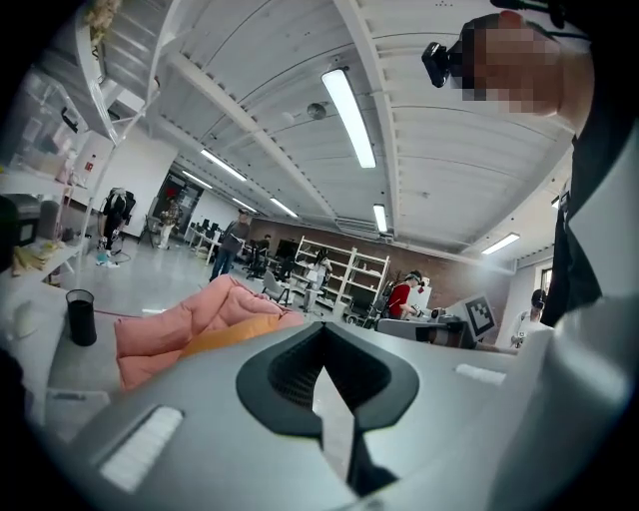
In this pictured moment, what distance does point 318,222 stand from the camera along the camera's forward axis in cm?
499.6

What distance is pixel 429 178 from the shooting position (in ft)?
6.121

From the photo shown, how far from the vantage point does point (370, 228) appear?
4.222 metres

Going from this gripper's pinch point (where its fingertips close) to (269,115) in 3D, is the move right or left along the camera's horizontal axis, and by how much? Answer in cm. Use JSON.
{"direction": "left", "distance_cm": 77.1}

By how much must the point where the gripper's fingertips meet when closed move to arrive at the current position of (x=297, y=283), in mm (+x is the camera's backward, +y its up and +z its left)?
(-4776, -1070, 837)

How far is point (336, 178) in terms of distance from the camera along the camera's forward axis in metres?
2.815

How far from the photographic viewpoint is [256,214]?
528.0 centimetres

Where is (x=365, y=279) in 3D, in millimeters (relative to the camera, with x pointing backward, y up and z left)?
(-4146, -849, -1247)

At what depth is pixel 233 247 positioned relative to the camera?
271.9 cm

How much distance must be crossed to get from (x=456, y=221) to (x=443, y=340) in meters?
3.558

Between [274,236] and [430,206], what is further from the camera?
[274,236]

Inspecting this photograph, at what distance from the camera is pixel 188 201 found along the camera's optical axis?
4.030 m

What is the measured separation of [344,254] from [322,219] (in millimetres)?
1354

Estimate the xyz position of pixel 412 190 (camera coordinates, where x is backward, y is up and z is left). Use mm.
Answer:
(-2293, 1046, -1578)

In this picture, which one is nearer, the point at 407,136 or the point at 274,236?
the point at 407,136

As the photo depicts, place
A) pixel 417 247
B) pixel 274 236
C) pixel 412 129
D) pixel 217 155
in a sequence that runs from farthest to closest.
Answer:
pixel 274 236 > pixel 417 247 > pixel 217 155 > pixel 412 129

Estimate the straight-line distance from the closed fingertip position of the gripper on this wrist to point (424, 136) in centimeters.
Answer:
215.8

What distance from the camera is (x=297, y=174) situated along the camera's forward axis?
2881 millimetres

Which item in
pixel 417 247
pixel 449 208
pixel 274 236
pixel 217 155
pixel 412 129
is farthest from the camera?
pixel 274 236

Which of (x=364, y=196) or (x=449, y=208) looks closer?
(x=449, y=208)

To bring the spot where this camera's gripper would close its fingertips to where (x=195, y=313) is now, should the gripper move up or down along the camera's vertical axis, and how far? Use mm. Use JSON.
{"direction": "down", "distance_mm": 301}

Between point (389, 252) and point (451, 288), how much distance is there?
2.051m

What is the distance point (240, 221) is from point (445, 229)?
4.548m

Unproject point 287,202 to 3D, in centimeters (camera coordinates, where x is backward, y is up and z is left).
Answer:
(-491.1, 163.4, 118.6)

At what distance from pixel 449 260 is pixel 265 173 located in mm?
5557

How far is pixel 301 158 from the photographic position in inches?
99.52

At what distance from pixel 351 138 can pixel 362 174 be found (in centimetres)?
115.2
